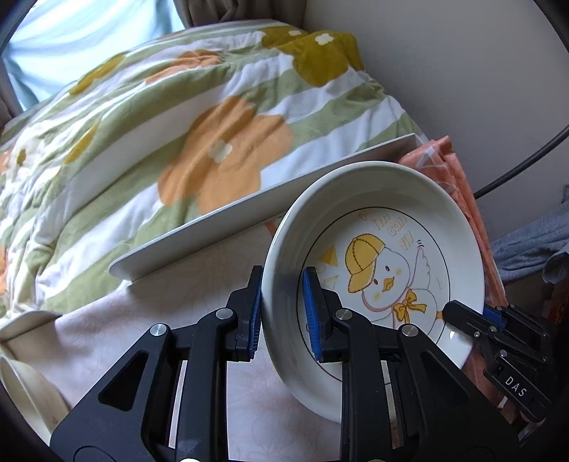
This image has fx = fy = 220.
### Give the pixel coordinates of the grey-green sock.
Not found

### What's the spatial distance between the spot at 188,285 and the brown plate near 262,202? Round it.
Brown plate not found

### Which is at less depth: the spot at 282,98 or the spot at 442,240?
The spot at 442,240

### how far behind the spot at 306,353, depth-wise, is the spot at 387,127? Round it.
Approx. 33cm

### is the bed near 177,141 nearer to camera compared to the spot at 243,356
No

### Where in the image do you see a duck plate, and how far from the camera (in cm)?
391,227, 16cm

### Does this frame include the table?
Yes

